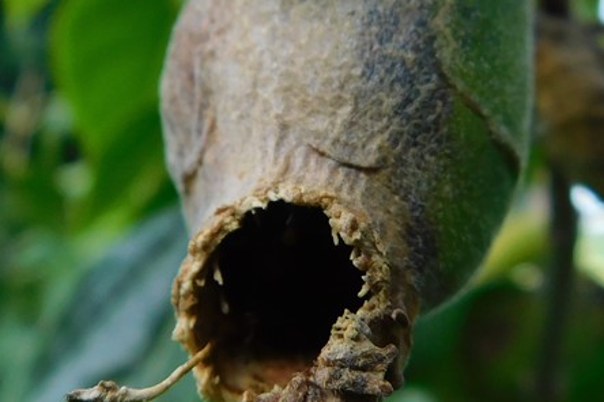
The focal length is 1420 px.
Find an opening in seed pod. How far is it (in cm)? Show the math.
Pixel: (274, 295)
Edge pixels: (226, 386), (319, 208)
Size in the image = √((319 - 226)² + (386 - 208)²) = 201 px
Physical size ≈ 1.3 cm
Depth = focal length · physical size / size in the image = 1420 · 1.3 / 201 = 9.2 cm
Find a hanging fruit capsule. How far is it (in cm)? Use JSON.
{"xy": [346, 102], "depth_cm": 8.9}
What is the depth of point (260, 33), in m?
0.09
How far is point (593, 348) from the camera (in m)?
0.18
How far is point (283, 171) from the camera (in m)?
0.09
